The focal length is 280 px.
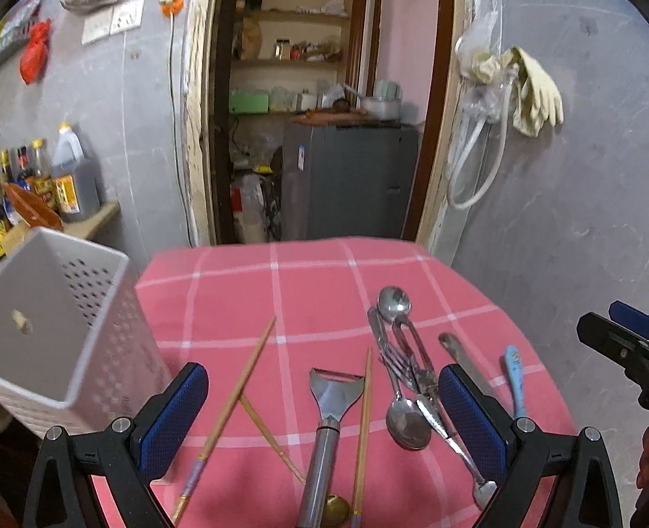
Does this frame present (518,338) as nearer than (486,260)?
Yes

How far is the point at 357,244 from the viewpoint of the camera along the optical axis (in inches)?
16.40

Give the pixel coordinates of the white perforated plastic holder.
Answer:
(56,319)

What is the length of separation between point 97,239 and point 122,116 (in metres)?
0.352

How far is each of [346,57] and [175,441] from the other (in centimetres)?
207.5

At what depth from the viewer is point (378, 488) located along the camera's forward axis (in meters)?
0.152

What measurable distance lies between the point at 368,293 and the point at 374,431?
167mm

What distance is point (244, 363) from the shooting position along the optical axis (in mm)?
247

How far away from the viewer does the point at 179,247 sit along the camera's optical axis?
2.293 feet

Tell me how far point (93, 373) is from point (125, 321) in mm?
54

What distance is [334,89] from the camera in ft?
5.175

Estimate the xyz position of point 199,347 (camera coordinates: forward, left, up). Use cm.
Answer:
(25.4, 12.7, -8.3)

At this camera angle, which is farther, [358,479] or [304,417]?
[304,417]

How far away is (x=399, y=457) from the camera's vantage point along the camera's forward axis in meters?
0.174

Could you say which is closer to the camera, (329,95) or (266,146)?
(329,95)

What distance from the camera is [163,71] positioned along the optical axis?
1.463 ft

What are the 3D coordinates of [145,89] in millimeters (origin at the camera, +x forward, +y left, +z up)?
(454, 412, 418)

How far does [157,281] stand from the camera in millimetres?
323
